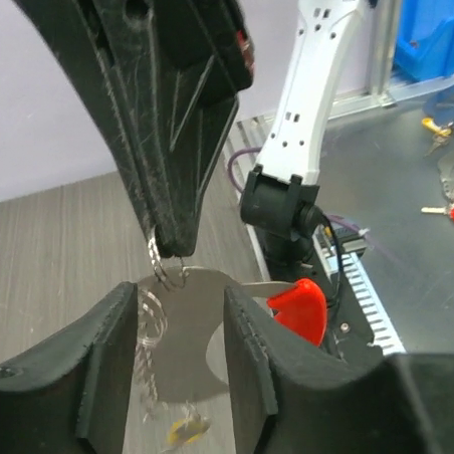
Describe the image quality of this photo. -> The photo is evenly lit but somewhat soft and grainy, with blur near the bottom.
tcp to the blurred yellow-orange key @ 187,430 along the approach axis, how far
Tell me briefly. -> 61 mm more.
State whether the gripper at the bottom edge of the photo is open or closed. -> It is open.
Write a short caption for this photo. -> A robot gripper works near a metal chain hanging from a dark arm, with another white robot arm in the background.
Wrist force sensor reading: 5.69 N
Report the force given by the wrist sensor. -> The wrist force sensor reads 5.69 N.
